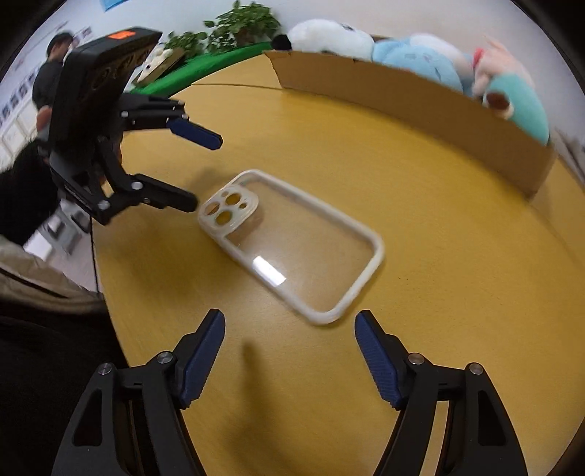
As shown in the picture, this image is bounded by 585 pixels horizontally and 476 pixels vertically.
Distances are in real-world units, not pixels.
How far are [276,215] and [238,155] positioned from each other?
4.34 inches

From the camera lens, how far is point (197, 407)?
4.48 inches

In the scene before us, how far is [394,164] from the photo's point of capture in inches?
7.54

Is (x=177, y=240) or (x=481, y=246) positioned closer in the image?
(x=481, y=246)

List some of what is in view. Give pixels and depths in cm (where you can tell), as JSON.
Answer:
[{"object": "round yellow wooden bench", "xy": [420, 205], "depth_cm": 16.3}, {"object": "clear phone case", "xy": [292, 245]}]

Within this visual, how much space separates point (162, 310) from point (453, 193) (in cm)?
27.7

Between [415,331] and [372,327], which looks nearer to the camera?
[372,327]

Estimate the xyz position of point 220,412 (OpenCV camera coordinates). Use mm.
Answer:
(-44, 103, 111)

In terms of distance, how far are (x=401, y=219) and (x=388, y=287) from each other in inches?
2.31

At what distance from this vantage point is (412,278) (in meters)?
0.14

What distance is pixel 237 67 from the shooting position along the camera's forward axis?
521 millimetres

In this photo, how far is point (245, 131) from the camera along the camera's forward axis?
0.27 m

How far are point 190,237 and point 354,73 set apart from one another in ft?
0.92

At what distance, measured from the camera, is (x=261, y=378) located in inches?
4.75

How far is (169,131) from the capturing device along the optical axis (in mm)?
336

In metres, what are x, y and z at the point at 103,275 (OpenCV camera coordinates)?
(-0.210, 0.027, 0.187)

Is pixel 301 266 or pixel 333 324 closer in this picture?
pixel 333 324

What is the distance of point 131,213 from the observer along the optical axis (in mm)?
227
